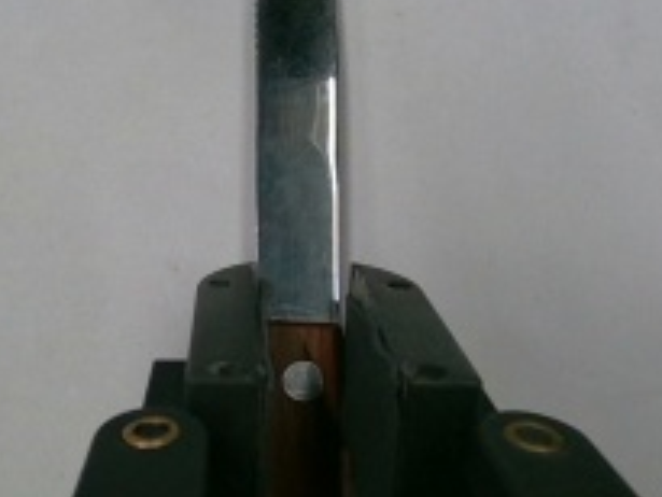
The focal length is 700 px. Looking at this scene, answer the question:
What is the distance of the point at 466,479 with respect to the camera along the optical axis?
71 millimetres

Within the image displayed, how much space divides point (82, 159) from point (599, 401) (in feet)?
0.305

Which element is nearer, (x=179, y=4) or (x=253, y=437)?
(x=253, y=437)

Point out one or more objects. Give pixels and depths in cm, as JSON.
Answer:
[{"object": "serrated blade", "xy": [298, 127], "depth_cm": 10.4}]

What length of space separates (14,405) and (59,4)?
79 mm

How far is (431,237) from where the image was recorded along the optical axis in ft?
0.398

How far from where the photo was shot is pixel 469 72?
137mm

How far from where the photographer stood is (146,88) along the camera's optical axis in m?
0.127

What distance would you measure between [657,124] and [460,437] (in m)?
0.089

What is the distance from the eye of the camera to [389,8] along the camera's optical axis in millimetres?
141

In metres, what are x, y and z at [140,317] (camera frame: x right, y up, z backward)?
(-0.030, -0.011, -0.108)

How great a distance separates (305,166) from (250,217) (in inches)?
0.46

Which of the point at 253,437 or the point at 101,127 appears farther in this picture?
the point at 101,127

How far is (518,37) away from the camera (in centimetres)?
14.2

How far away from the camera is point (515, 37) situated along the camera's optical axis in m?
0.142

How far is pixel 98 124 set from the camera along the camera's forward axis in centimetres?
12.3

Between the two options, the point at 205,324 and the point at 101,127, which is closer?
the point at 205,324

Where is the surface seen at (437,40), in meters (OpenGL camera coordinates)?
(0.020, 0.040, -0.139)
